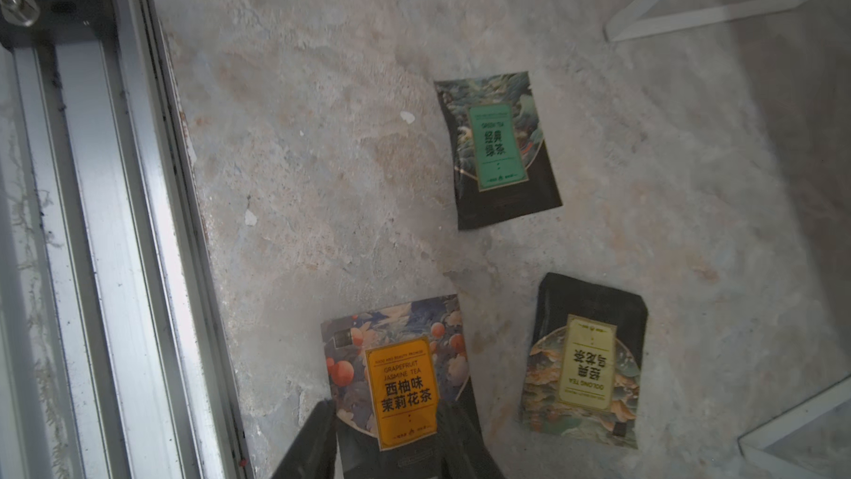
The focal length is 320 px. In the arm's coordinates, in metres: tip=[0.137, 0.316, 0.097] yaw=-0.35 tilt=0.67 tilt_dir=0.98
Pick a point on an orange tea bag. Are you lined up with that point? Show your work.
Orange tea bag: pixel (401, 373)
Going straight down, the gripper lands at: (360, 361)
Error right in the image ~ 0.023 m
Error up in the image ~ -0.008 m
Image right, in the arm's axes = (cos(yaw), sin(yaw)) = (cos(-0.35), sin(-0.35)) = (0.939, -0.343)
Image up, in the arm's axes = (-sin(yaw), cos(yaw)) = (0.343, 0.939)
Move = error right * image right + error up * image up = 0.023 * (0.939, -0.343) + (-0.008) * (0.343, 0.939) = (0.019, -0.015) m
New position = tip + move = (0.137, 0.316) + (0.019, -0.015) = (0.156, 0.301) m
Length of the move = sqrt(0.019**2 + (-0.015)**2) = 0.024 m
Lined up (within 0.02 m)? 0.024 >= 0.02, so no
